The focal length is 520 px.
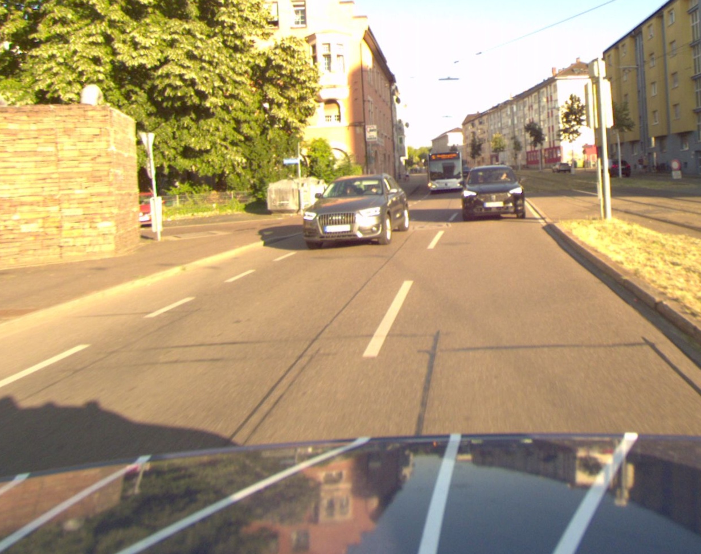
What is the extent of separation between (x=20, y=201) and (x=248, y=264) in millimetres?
5402

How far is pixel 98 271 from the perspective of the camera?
1172cm

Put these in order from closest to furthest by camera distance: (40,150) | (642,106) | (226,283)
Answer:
1. (226,283)
2. (40,150)
3. (642,106)

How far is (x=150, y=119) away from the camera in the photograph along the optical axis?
84.2ft

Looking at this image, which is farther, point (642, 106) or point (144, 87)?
point (642, 106)

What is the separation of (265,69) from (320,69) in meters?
6.50

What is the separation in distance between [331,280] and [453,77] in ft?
103

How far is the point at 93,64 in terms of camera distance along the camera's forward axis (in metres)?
24.2

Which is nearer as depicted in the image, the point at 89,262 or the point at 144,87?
the point at 89,262

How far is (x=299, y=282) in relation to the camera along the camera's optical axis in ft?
28.8

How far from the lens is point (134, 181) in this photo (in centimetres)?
1568

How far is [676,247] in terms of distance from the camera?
8126 millimetres

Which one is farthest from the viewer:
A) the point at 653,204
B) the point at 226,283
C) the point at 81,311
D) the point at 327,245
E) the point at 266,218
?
the point at 266,218

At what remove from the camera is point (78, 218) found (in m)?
13.2

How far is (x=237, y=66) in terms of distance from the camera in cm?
2519

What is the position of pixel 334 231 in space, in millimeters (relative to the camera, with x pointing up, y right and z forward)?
(940, -249, 10799)

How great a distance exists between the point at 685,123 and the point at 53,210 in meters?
43.5

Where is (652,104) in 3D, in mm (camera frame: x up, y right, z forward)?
(16171, 29133, 43606)

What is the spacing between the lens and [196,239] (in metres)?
17.5

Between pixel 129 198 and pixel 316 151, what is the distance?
50.7 ft

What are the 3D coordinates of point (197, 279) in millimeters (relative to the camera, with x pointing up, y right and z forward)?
(46, -2548, 10001)

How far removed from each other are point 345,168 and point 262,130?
5920 mm
